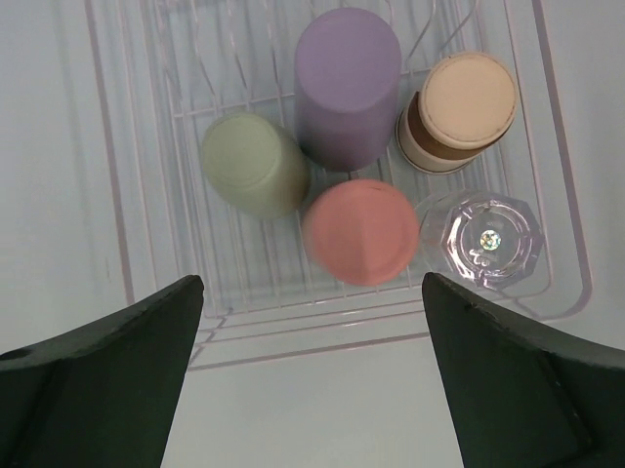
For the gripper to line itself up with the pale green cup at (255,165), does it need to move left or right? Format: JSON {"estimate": "left"}
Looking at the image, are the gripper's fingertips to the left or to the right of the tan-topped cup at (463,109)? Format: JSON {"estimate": "left"}
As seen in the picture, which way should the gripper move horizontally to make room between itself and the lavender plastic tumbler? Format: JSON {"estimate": "left"}
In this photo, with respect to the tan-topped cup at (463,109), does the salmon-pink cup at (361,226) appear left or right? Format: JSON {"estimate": "left"}
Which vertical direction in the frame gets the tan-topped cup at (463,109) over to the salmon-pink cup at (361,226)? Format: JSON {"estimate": "down"}
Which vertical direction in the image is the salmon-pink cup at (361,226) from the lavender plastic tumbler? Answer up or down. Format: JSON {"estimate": "down"}
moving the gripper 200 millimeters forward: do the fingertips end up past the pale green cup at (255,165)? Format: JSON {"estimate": true}
